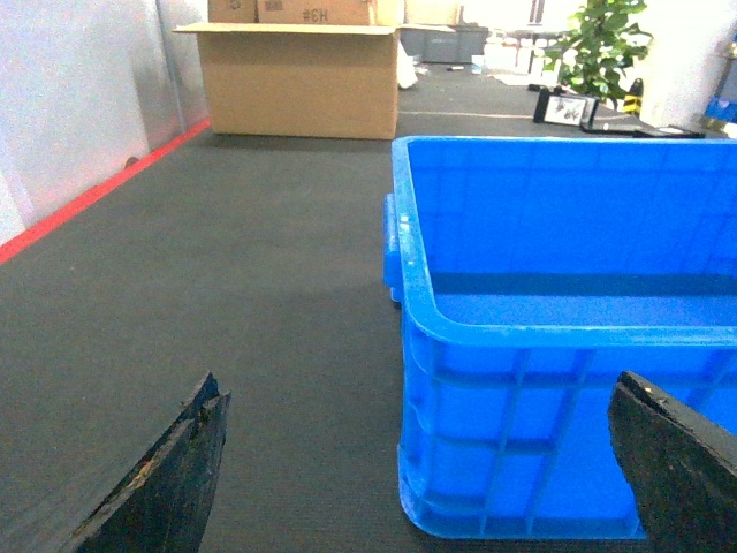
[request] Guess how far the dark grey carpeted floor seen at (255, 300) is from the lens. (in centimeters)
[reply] about 51.9 cm
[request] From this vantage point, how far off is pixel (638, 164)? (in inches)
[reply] about 18.7 in
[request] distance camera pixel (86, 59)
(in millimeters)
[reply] about 809 mm
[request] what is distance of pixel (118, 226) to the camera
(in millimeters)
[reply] about 690 mm
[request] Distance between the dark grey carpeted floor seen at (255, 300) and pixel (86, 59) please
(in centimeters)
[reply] about 62.7 cm
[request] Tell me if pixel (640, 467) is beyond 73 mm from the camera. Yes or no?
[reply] yes
